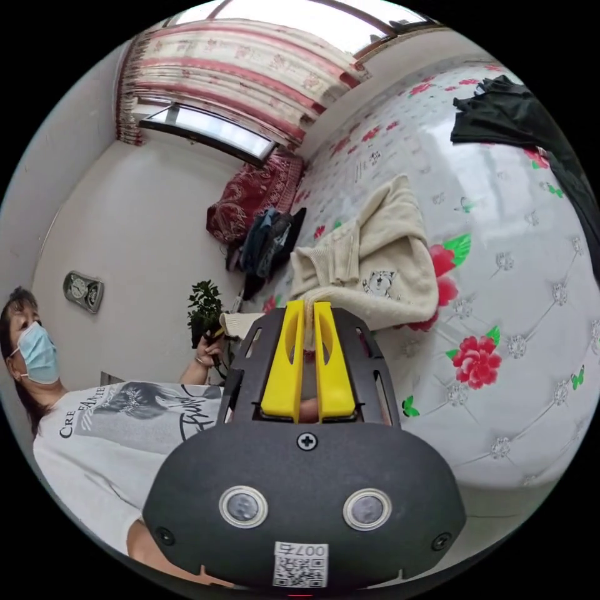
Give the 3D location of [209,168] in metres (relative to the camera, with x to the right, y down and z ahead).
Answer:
(-1.035, -1.594, 1.517)

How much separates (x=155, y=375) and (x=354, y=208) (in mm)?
1839

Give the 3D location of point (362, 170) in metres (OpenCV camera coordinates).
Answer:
(0.287, -0.599, 0.617)

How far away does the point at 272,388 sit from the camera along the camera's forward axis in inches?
2.64

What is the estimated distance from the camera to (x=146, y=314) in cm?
118.0

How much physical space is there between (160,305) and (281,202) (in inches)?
54.12

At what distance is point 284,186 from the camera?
137.3cm

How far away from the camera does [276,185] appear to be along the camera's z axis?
1354 mm

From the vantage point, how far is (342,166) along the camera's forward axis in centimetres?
80.3

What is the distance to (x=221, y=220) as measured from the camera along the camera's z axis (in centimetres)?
131.1

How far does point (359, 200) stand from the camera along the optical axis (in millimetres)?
566

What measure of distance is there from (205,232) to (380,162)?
1568 millimetres

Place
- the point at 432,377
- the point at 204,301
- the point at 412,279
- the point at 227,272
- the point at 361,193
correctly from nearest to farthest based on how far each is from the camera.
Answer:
the point at 432,377, the point at 412,279, the point at 361,193, the point at 204,301, the point at 227,272

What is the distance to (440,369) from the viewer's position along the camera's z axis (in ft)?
0.715

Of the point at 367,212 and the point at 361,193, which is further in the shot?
the point at 361,193

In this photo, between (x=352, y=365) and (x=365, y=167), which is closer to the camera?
(x=352, y=365)

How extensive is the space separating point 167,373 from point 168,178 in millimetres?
1979

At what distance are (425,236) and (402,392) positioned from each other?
308mm

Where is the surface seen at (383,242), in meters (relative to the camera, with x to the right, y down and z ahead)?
(0.199, -0.147, 0.364)

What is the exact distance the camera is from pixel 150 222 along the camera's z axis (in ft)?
3.964

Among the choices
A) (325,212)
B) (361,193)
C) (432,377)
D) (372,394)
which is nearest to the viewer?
(372,394)

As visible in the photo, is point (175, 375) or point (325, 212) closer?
point (325, 212)

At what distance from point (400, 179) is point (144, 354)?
1930mm
